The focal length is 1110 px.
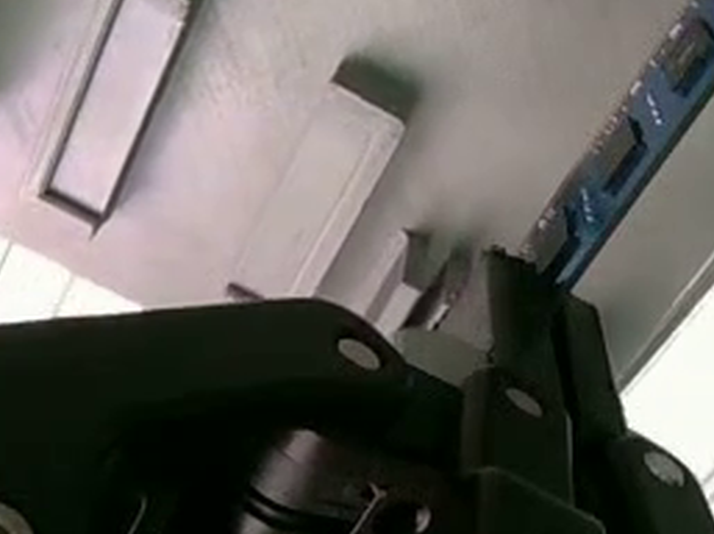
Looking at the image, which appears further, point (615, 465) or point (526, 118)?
point (526, 118)

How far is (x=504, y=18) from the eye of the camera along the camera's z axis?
0.739 feet

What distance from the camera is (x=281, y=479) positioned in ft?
0.36

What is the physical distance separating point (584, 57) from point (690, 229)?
45mm

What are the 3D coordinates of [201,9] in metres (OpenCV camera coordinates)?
(-0.031, -0.051, 0.233)

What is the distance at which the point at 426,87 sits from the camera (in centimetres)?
23.3

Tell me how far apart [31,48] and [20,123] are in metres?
0.02

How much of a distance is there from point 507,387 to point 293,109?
126mm

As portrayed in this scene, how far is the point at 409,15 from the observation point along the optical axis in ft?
0.75

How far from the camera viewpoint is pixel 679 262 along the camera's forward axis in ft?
0.80

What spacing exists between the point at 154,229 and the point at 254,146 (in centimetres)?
3.1

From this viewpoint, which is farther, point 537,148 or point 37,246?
point 37,246

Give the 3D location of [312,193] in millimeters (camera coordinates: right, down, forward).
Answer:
(-9, -15, 236)

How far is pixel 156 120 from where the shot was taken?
0.799ft

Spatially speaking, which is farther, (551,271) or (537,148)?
(537,148)

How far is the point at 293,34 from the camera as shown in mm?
232

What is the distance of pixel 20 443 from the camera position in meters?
0.09
